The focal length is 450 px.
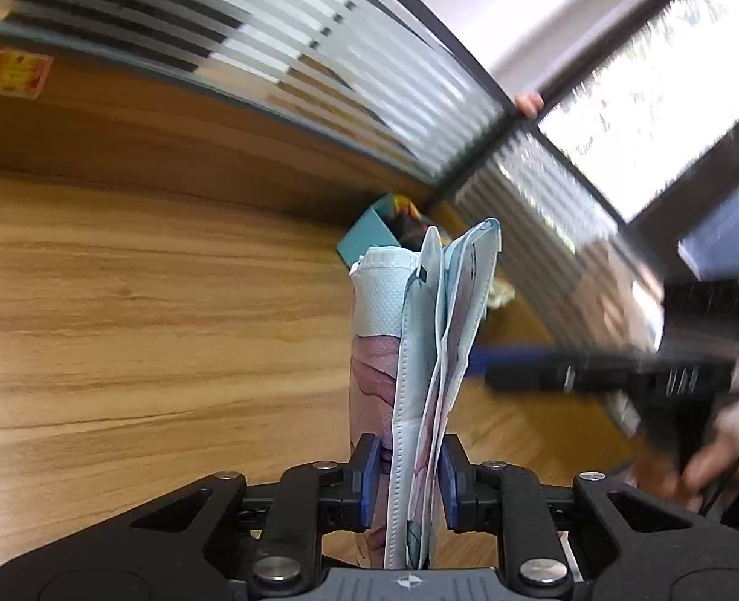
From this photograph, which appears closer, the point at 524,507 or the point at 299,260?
the point at 524,507

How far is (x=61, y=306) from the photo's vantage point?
299 millimetres

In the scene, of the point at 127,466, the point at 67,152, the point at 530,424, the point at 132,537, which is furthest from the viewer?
the point at 530,424

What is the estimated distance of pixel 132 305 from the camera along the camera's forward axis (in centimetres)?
35.4

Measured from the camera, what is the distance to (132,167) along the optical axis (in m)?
0.438

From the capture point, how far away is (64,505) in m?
0.209

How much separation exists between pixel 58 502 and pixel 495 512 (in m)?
0.262

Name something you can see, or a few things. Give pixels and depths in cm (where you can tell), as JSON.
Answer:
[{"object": "folded shopping bag", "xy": [430, 349]}, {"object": "wooden table", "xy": [98, 331], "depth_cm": 31.2}]

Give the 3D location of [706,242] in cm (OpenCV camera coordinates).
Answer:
(123.1, -24.1, 132.5)

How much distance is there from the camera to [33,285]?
0.949 feet

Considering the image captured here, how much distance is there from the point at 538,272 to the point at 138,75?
67.8 cm

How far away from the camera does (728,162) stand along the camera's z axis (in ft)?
4.100

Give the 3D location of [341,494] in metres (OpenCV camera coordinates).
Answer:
(-0.007, 0.041, 0.091)

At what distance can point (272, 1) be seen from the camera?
1.286 feet

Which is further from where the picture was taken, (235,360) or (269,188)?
(269,188)

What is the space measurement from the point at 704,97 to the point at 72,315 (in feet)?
6.492

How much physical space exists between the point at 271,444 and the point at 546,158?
67.6cm

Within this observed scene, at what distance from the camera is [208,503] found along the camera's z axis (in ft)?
0.256
